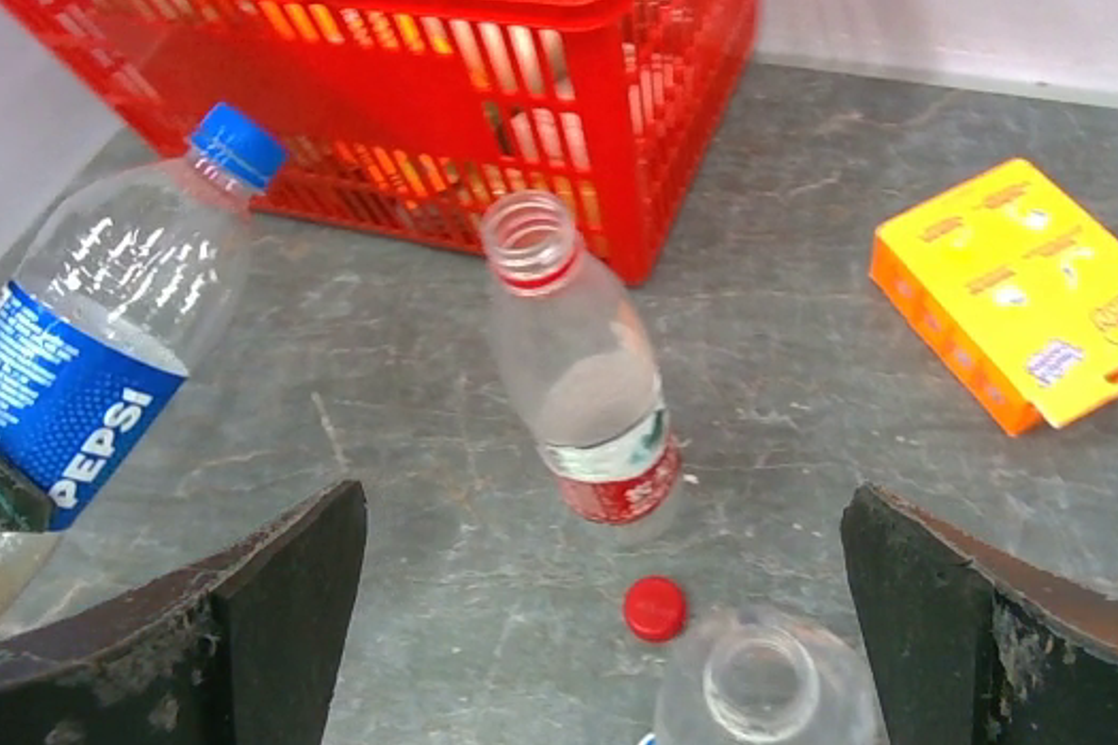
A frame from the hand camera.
<question>If the blue-labelled bottle seen at (122, 292) tows the nearly plain bottle seen at (571, 345) behind it, which way is the pair heading in the image, left or right?</question>
<answer>left</answer>
<question>When the nearly plain bottle seen at (571, 345) and the blue-labelled bottle seen at (122, 292) are slid together sideways, which edge of the nearly plain bottle seen at (571, 345) makes contact, left or right?</question>
<answer>left</answer>
<question>Which one would leave less free room on a small plate if set down on it, the nearly plain bottle seen at (571, 345) or the red cap seen at (652, 607)?</question>
<answer>the nearly plain bottle</answer>
<question>If the photo were rotated a quarter turn counterclockwise, would the blue cap seen at (226, 135) end up nearer the top or bottom?</question>
<answer>bottom</answer>
